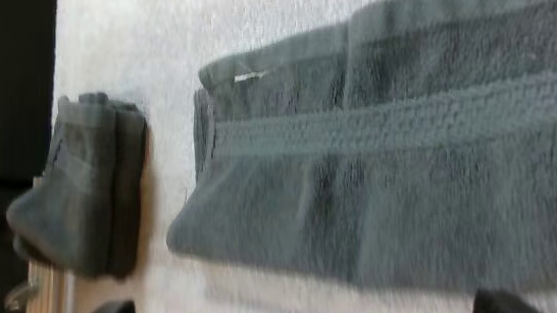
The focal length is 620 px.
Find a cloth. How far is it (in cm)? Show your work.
Pixel: (401, 145)
Edges: (378, 2), (378, 287)
Apparent size = 287 - 2 = 285 px
True size ≈ 14.2 cm
Distance = focal length × true size / apparent size = 620 × 14.2 / 285 = 30.9 cm
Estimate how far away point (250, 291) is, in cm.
39.0
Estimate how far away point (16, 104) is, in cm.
118.1
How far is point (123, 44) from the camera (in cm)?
55.4
